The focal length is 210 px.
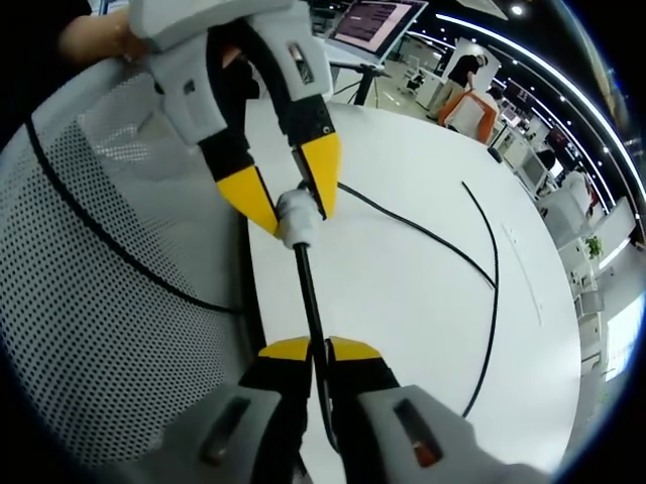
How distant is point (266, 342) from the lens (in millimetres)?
185

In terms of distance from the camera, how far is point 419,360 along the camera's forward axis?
20.4 cm

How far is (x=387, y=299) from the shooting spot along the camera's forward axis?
0.776ft

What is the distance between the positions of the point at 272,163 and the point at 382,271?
228 millimetres

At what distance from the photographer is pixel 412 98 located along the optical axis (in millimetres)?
3274

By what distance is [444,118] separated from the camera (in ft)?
6.636

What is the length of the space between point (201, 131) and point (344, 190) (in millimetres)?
254

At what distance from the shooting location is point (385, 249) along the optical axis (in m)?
0.273

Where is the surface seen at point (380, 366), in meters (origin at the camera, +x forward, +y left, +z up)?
(0.076, -0.023, -0.051)

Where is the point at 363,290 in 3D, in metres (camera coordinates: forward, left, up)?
(0.236, -0.046, -0.053)

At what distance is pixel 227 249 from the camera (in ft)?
0.752

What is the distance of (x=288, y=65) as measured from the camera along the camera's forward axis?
0.073m

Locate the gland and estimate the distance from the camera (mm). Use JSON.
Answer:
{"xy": [295, 218], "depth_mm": 107}

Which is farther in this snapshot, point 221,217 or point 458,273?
point 458,273

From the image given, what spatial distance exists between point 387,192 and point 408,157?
0.519 ft

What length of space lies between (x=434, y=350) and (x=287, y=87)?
289 millimetres

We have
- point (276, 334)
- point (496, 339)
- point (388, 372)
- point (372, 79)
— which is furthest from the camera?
point (372, 79)

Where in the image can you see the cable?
[308,292]

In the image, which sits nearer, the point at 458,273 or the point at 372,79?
the point at 458,273
